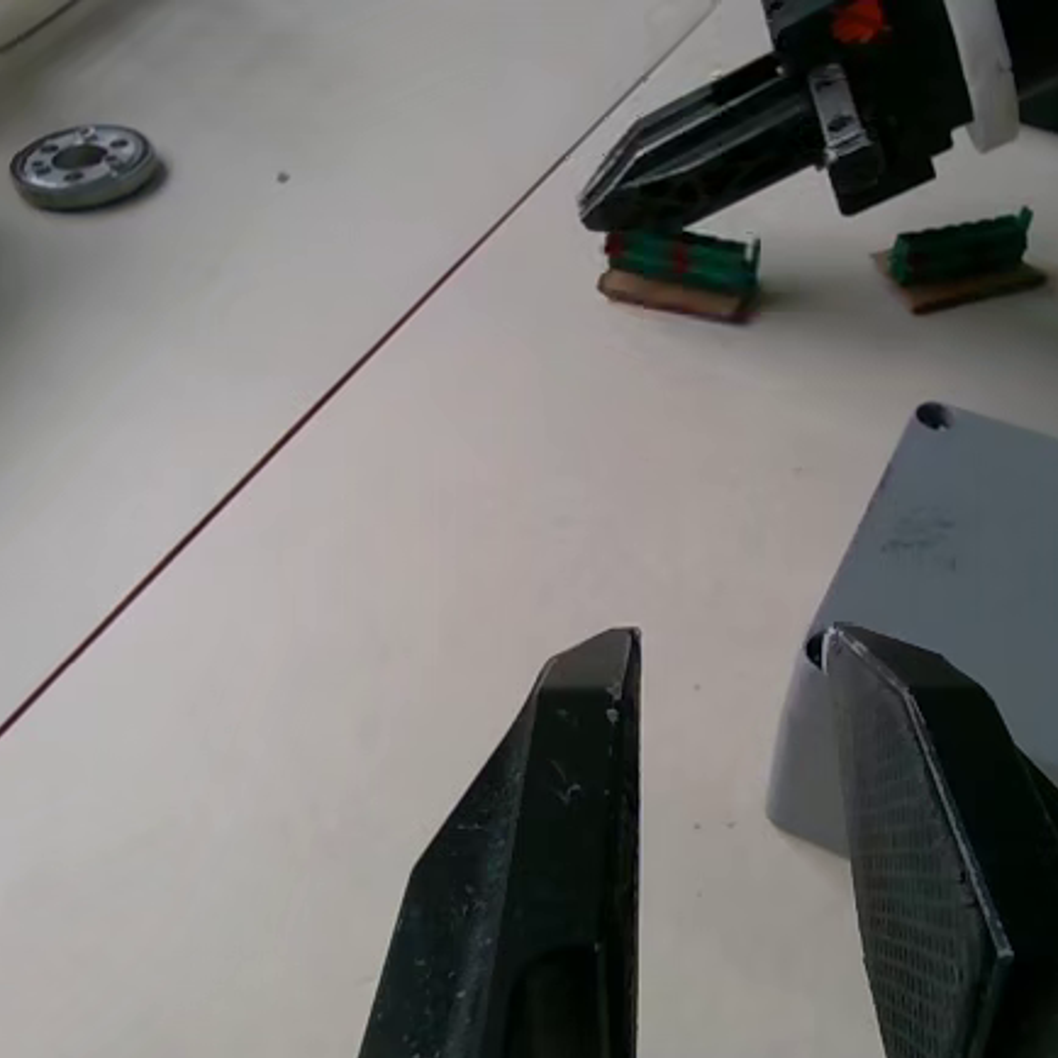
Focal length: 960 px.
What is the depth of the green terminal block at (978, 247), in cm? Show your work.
Actual size: about 4.6 cm
Edges: (889, 266), (1027, 237)
Size in pixels = sqrt((1027 - 889)^2 + (266 - 237)^2) = 141 px
Depth = focal length * actual size / size in pixels = 960 * 4.6 / 141 = 31.3 cm
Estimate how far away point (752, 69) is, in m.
0.27
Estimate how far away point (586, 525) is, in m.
0.25
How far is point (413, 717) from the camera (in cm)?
21.2
